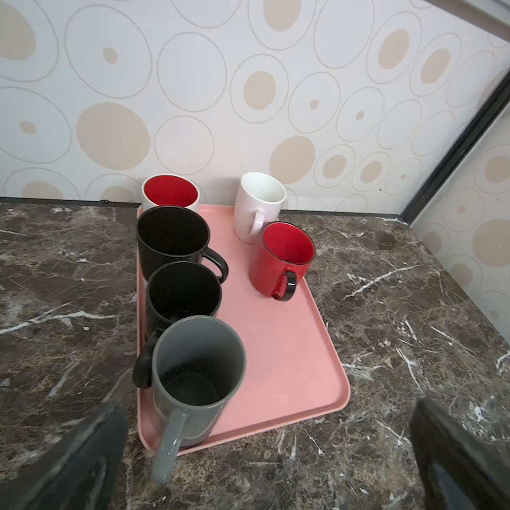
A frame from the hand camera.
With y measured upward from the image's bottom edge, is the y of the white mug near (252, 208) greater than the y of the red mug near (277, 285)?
yes
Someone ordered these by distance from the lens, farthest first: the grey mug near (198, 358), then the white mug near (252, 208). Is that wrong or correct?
wrong
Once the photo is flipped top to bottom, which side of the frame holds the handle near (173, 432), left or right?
left
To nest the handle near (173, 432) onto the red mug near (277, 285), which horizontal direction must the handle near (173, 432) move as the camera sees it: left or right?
right
